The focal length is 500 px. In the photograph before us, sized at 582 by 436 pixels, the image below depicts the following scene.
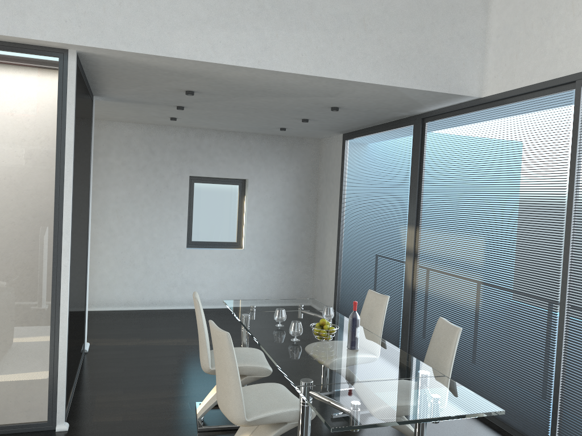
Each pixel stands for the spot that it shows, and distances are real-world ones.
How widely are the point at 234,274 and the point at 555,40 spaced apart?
5.43 m

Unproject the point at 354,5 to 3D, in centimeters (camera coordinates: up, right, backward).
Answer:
(167, 50, -398)

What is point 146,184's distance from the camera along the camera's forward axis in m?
7.31

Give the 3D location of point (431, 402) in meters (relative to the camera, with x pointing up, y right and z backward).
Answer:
(-0.94, 0.72, -2.58)

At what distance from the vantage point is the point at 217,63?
3.67 metres

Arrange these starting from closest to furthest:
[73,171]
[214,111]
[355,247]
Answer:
[73,171], [214,111], [355,247]

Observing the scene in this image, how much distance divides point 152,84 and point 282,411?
3.06 m

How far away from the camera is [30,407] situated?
3.56 m

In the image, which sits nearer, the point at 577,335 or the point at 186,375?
the point at 577,335

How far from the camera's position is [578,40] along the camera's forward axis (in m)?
3.45

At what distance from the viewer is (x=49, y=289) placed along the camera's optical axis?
3.55 meters

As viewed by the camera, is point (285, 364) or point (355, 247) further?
point (355, 247)

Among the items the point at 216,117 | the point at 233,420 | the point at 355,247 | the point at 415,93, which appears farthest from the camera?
the point at 355,247

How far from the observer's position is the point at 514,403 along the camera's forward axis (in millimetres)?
3890

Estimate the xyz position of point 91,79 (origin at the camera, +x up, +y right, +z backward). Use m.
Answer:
(1.22, -1.76, -4.45)

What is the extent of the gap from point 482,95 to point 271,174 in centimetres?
403

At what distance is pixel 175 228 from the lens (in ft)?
24.5

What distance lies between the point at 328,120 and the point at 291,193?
2.15 metres

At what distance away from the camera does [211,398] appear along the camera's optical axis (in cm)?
390

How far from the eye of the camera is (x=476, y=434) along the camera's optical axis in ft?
12.7

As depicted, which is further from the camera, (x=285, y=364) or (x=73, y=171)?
(x=73, y=171)

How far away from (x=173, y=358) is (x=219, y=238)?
2.86 metres

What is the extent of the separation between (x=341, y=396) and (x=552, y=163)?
2.33 m
